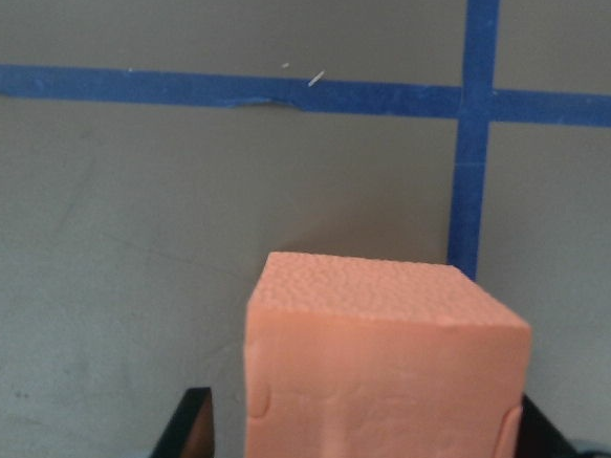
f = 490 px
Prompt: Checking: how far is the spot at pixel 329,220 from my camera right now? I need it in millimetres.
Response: roughly 156 millimetres

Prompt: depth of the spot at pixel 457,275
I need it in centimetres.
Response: roughly 14.8 centimetres

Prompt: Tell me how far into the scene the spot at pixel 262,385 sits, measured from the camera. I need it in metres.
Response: roughly 0.104 metres

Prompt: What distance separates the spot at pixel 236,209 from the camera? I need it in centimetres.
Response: roughly 15.6 centimetres

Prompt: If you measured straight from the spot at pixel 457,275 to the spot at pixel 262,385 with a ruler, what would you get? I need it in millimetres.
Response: roughly 73 millimetres

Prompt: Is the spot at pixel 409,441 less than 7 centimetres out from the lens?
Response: no

